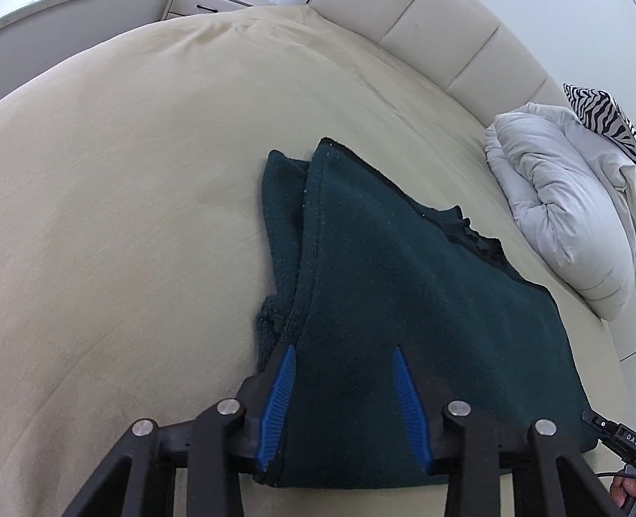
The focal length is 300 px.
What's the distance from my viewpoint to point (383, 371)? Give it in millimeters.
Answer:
145
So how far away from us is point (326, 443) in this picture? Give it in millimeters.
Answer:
114
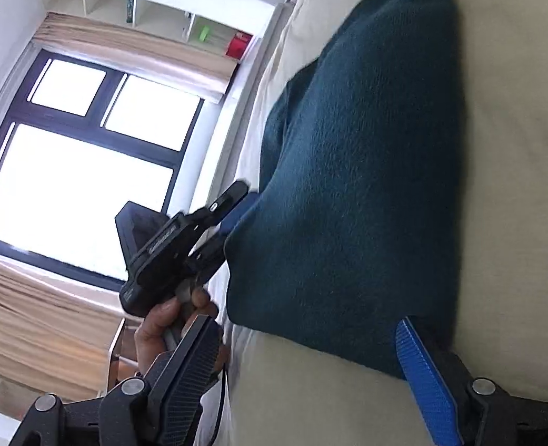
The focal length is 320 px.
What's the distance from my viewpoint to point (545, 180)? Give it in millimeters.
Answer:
75
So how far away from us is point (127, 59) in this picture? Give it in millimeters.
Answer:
1940
